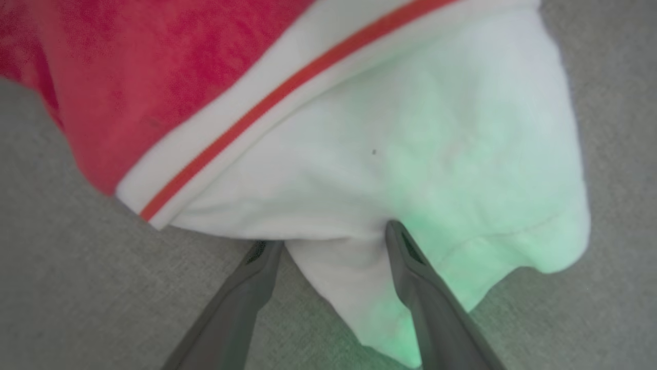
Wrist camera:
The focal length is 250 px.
Of the pair point (210,270) and point (587,336), the one farther out is point (587,336).
Point (49,295) appears at a camera distance of 10.0 cm.
Point (581,272) appears at a camera distance of 11.6 cm.
